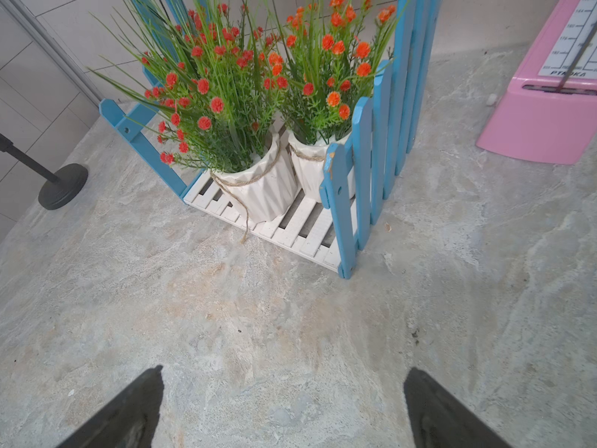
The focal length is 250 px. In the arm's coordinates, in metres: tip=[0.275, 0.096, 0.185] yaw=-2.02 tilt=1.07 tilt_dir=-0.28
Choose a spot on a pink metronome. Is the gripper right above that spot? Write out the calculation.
Pink metronome: at (556, 101)
Going straight down, the gripper lands at: (339, 397)
Error right in the picture ≈ 0.238 m
Error up in the picture ≈ 0.224 m
Picture right, in the arm's axes = (cos(yaw), sin(yaw)) = (cos(-2.02), sin(-2.02)) = (-0.434, -0.901)
Picture up, in the arm's axes = (-sin(yaw), cos(yaw)) = (0.901, -0.434)
Move = error right × picture right + error up × picture up = 0.238 × (-0.434, -0.901) + 0.224 × (0.901, -0.434) = (0.099, -0.312) m
Target = tip + move = (0.275, 0.096) + (0.099, -0.312) = (0.374, -0.216) m
Length of the move = √(0.099² + (-0.312)²) = 0.327 m
Lined up (within 0.02 m)? 0.327 ≥ 0.02, so no
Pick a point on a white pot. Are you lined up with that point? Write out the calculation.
White pot: at (310, 168)
Going straight down, the gripper lands at: (339, 397)
Error right in the picture ≈ 0.000 m
Error up in the picture ≈ 0.196 m
Picture right, in the arm's axes = (cos(yaw), sin(yaw)) = (cos(-2.02), sin(-2.02)) = (-0.434, -0.901)
Picture up, in the arm's axes = (-sin(yaw), cos(yaw)) = (0.901, -0.434)
Move = error right × picture right + error up × picture up = 0.000 × (-0.434, -0.901) + 0.196 × (0.901, -0.434) = (0.177, -0.085) m
Target = tip + move = (0.275, 0.096) + (0.177, -0.085) = (0.452, 0.011) m
Length of the move = √(0.177² + (-0.085)²) = 0.196 m
Lined up (within 0.02 m)? 0.196 ≥ 0.02, so no
